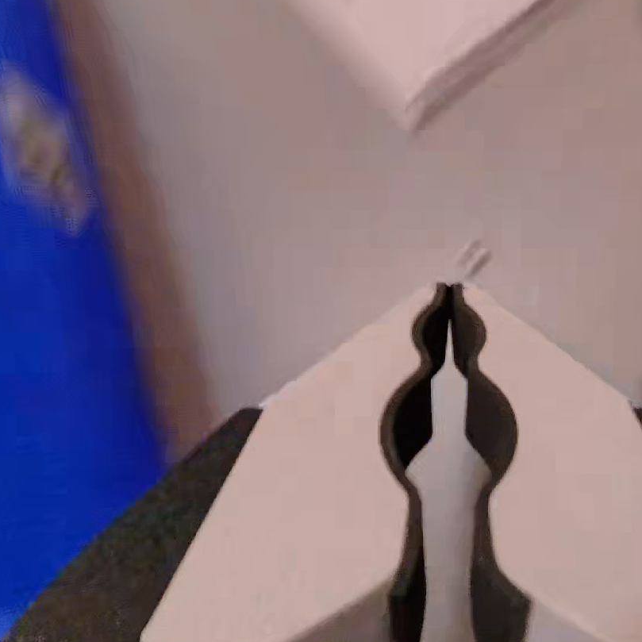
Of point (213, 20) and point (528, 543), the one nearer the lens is point (528, 543).
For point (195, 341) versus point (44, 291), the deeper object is point (195, 341).
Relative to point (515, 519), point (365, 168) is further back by 0.145 meters.
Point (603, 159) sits 0.185 meters from the camera.
